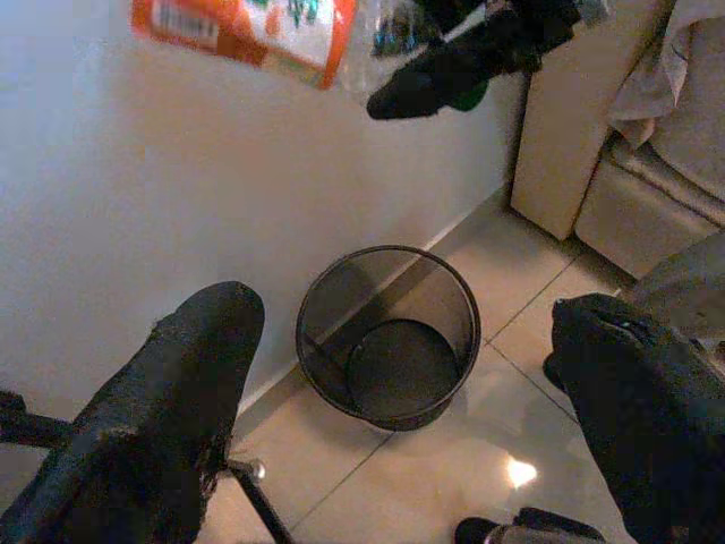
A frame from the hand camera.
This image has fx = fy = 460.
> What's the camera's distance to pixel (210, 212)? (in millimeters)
471 mm
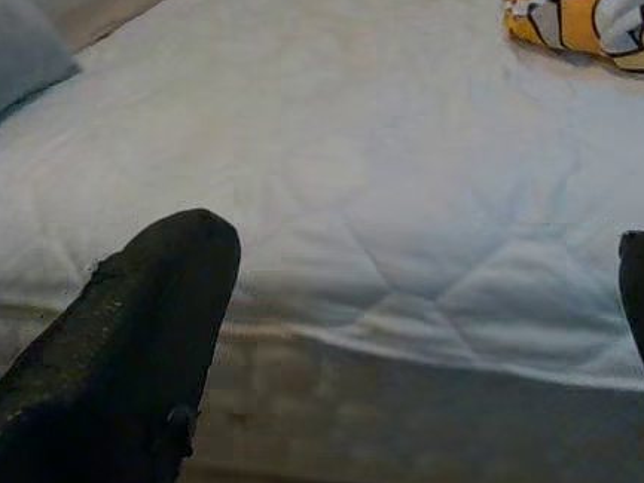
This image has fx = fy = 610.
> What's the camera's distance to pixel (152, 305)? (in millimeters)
74 mm
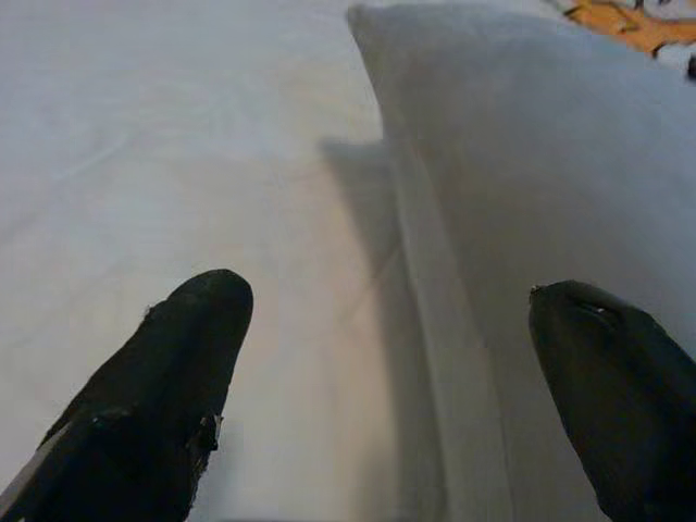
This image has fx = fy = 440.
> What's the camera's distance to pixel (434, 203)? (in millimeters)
199 mm
